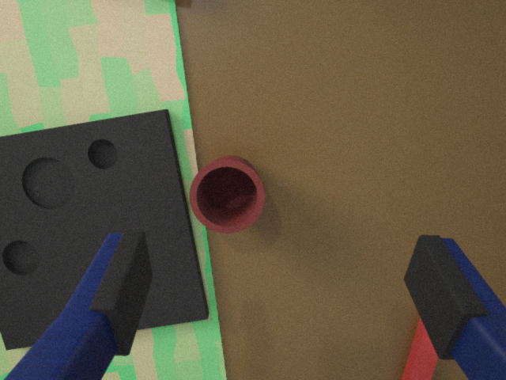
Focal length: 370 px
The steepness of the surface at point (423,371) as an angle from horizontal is 0 deg.
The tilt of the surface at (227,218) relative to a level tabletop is 88 deg.
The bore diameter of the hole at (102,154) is 0.02 m.
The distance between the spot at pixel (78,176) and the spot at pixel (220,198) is 0.09 m.
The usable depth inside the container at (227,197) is 0.04 m.
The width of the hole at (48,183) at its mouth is 0.03 m.
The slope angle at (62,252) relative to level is 0 deg.
